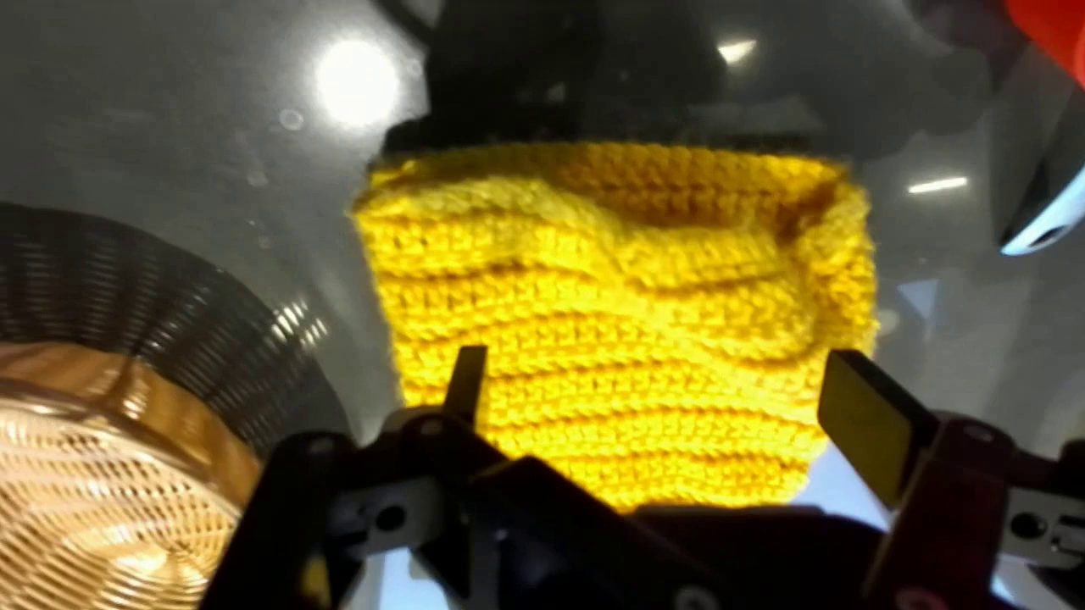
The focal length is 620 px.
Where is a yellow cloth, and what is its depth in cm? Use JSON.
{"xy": [653, 269], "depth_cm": 16.5}
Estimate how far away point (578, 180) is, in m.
0.172
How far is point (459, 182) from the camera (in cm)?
16.3
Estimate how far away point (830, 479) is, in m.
0.305
